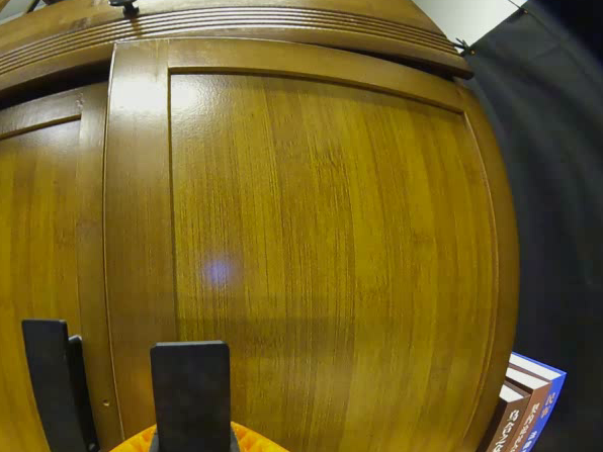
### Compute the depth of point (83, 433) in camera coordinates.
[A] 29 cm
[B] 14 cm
B

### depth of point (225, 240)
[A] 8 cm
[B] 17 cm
B

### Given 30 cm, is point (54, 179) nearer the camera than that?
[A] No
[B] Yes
B

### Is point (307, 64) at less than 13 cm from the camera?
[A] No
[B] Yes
A

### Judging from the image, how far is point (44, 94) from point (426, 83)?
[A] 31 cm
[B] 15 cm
A

